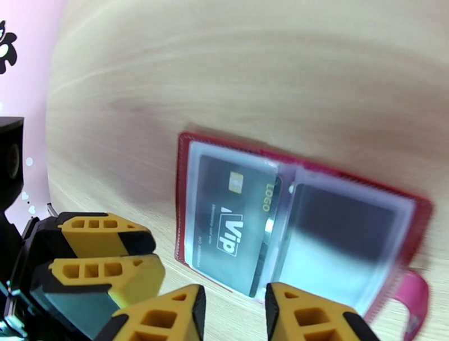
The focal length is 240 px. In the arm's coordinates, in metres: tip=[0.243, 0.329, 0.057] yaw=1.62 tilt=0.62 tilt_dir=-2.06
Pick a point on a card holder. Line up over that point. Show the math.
Card holder: at (265, 216)
Where the gripper would land: (278, 251)
Gap right in the picture ≈ -0.008 m
Gap up in the picture ≈ 0.020 m
Picture right, in the arm's axes = (cos(yaw), sin(yaw)) = (cos(1.62), sin(1.62)) = (-0.049, 0.999)
Picture up, in the arm's axes = (-sin(yaw), cos(yaw)) = (-0.999, -0.049)
Move = gap right × picture right + gap up × picture up = -0.008 × (-0.049, 0.999) + 0.020 × (-0.999, -0.049) = (-0.020, -0.009) m
Goal = tip + move = (0.243, 0.329) + (-0.020, -0.009) = (0.223, 0.320) m
Length of the move = √((-0.020)² + (-0.009)²) = 0.022 m
Lined up before the move (within 0.02 m)? 0.022 ≥ 0.02, so no
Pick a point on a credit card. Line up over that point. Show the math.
Credit card: at (237, 197)
Where the gripper would land: (278, 251)
Gap right in the picture ≈ -0.026 m
Gap up in the picture ≈ 0.029 m
Picture right, in the arm's axes = (cos(yaw), sin(yaw)) = (cos(1.62), sin(1.62)) = (-0.049, 0.999)
Picture up, in the arm's axes = (-sin(yaw), cos(yaw)) = (-0.999, -0.049)
Move = gap right × picture right + gap up × picture up = -0.026 × (-0.049, 0.999) + 0.029 × (-0.999, -0.049) = (-0.028, -0.027) m
Goal = tip + move = (0.243, 0.329) + (-0.028, -0.027) = (0.215, 0.302) m
Length of the move = √((-0.028)² + (-0.027)²) = 0.039 m
Lined up before the move (within 0.02 m)? 0.039 ≥ 0.02, so no
